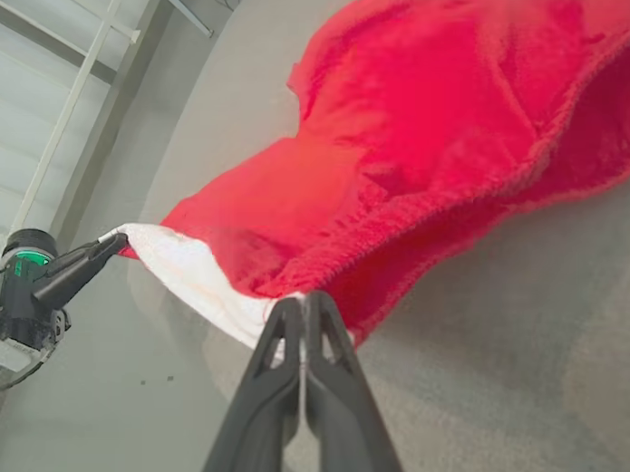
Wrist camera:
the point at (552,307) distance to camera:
19.0 centimetres
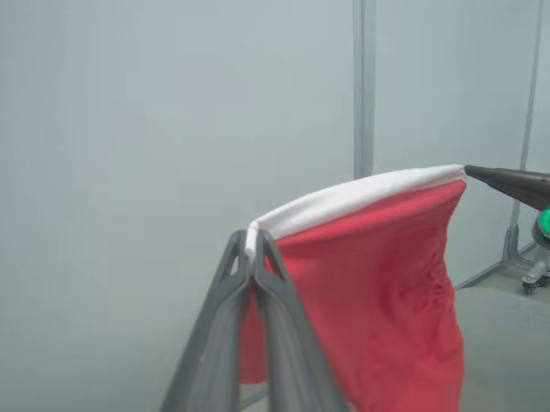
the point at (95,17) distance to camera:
34.6 centimetres
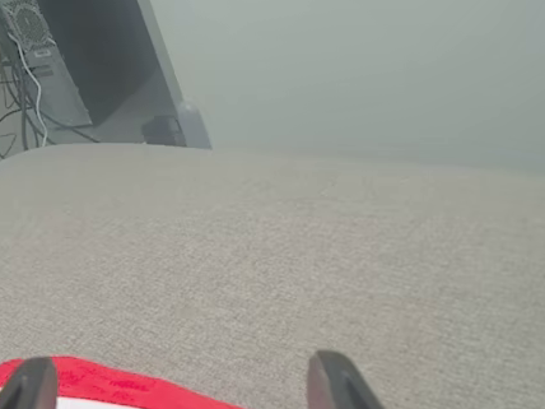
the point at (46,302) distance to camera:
37.4 centimetres
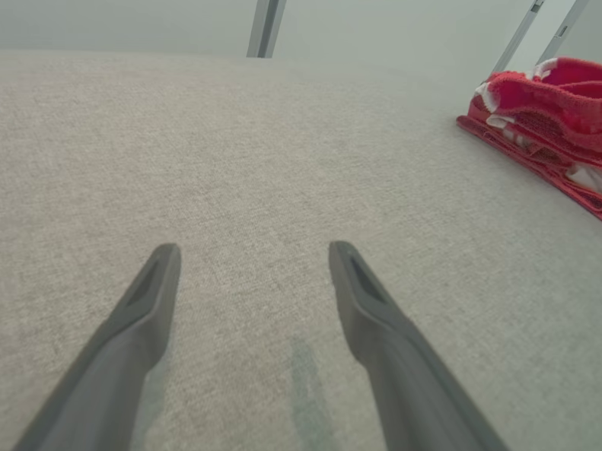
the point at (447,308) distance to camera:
17.3 centimetres
